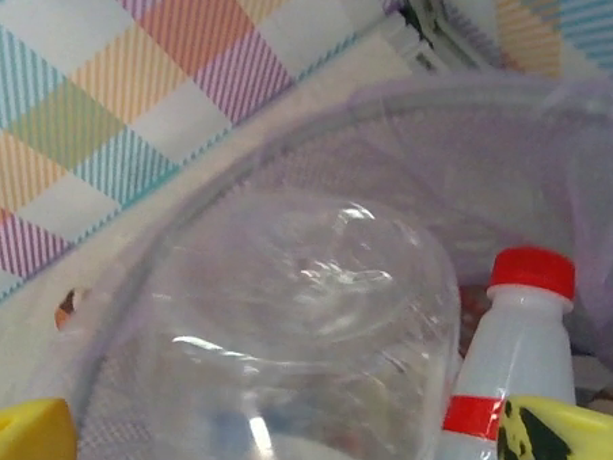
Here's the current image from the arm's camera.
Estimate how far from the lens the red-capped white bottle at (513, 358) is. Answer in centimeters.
18.6
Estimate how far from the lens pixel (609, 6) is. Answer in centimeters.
33.4
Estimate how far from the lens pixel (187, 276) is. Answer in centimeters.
21.9
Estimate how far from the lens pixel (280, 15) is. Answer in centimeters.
55.1
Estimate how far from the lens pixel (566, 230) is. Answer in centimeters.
19.2
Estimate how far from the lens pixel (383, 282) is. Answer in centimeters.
23.8
